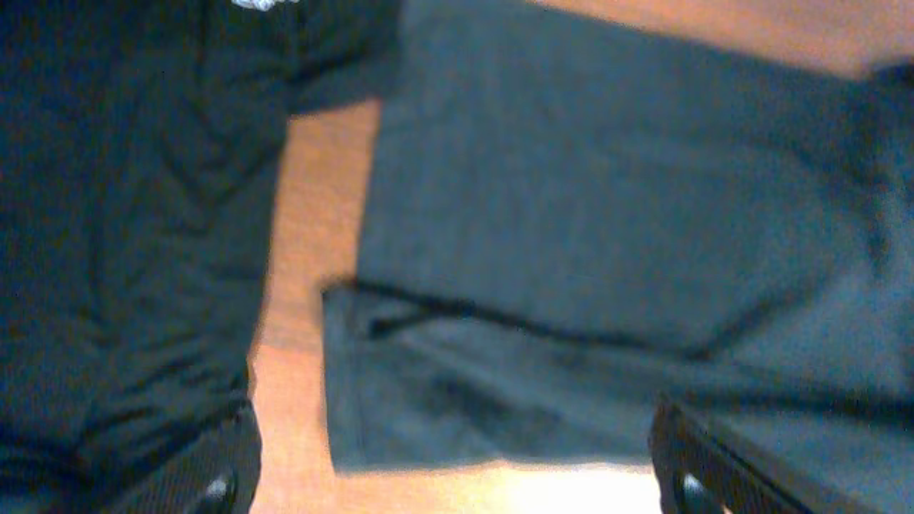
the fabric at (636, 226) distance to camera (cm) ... 36.2
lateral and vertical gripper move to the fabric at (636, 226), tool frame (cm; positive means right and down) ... [14.0, 6.5]
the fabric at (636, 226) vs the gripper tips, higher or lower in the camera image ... higher
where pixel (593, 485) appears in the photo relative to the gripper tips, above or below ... below
